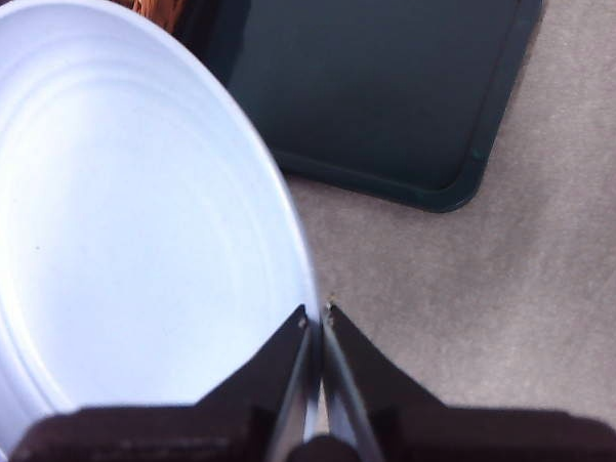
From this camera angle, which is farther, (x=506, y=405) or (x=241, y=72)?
(x=241, y=72)

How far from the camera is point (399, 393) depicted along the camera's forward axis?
8.4cm

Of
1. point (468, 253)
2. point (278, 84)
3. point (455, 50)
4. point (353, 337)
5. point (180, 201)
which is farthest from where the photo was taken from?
point (278, 84)

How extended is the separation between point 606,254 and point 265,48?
10.38 inches

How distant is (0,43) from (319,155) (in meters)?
0.193

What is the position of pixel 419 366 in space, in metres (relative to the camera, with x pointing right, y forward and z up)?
(0.065, 0.268, -0.079)

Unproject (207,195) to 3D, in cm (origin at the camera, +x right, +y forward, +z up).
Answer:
(-3.4, 15.7, 1.2)

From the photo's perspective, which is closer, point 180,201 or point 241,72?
point 180,201

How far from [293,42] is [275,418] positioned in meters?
0.314

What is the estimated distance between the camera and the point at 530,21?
0.907 ft

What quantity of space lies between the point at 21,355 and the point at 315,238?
173 mm

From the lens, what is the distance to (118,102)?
0.160 meters

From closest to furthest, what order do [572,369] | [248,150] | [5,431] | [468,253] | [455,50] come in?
[248,150]
[5,431]
[572,369]
[468,253]
[455,50]

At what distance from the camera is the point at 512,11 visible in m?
0.285

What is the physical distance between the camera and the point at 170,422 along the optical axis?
0.184ft

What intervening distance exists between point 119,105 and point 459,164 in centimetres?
19.6

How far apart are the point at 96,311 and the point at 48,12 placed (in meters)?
0.110

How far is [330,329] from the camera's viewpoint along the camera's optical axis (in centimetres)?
11.2

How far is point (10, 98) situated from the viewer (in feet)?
0.565

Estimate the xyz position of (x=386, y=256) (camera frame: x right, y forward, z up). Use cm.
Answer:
(4.9, 28.7, -1.6)

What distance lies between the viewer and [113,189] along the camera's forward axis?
0.568 feet

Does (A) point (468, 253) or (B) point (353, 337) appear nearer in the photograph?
(B) point (353, 337)

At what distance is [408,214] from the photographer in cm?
28.8
